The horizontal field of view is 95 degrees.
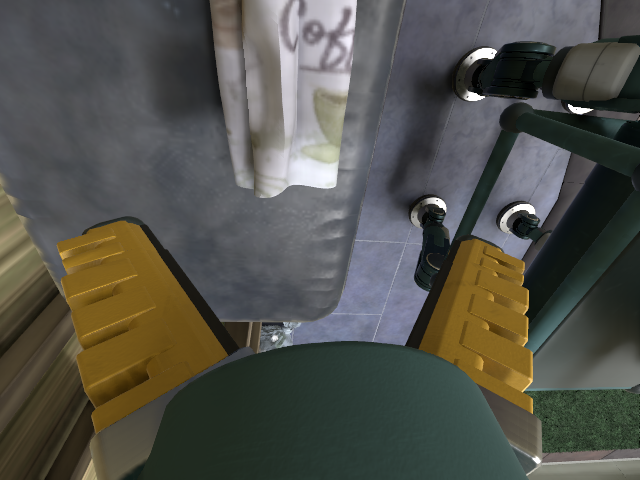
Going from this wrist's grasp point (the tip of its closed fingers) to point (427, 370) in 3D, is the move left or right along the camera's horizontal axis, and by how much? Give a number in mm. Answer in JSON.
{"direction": "right", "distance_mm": 21}

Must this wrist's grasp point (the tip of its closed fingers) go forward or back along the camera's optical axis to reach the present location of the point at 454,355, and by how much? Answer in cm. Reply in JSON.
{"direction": "back", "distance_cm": 5.1}

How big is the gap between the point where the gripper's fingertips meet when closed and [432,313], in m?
0.05

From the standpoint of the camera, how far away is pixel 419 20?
1.787 ft

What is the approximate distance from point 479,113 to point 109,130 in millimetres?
699

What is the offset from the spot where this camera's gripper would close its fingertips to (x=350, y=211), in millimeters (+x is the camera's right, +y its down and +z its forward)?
(32, -33, 144)

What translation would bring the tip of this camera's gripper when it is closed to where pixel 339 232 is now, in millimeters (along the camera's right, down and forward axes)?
(23, -14, 153)

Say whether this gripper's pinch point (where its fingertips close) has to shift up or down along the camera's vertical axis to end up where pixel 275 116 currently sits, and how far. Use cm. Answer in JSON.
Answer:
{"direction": "up", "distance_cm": 8.3}

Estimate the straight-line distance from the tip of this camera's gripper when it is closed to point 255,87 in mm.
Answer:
122

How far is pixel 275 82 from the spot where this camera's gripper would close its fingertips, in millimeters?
111

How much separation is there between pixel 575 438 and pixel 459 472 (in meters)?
2.63

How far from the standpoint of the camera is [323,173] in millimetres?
216

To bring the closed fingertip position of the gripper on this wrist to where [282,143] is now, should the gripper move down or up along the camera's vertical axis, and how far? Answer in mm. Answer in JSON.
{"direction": "up", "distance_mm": 68}

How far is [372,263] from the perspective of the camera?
87.5 cm

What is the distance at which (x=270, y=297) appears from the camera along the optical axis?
0.31m

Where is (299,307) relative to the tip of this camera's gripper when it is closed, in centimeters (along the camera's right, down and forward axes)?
(-1.8, 6.7, 20.6)

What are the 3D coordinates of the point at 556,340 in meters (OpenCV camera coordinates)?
(0.238, 0.101, 0.295)

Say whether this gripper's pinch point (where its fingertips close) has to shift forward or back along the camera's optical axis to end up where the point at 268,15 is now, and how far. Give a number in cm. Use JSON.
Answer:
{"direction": "forward", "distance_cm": 2.9}

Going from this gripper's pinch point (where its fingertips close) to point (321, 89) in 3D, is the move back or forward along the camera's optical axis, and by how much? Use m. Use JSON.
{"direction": "forward", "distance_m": 0.064}

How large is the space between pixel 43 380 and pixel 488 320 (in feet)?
2.17
